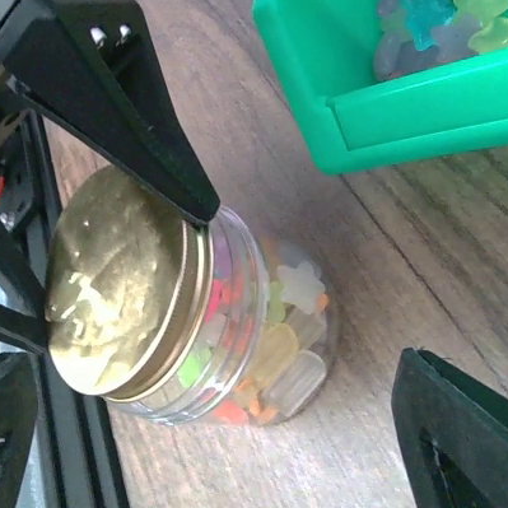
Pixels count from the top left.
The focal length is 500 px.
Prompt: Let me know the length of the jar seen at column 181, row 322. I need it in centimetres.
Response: 11.6

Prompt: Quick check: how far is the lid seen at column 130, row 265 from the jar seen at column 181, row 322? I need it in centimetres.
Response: 2.9

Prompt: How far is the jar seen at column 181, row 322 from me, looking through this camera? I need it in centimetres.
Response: 14.8

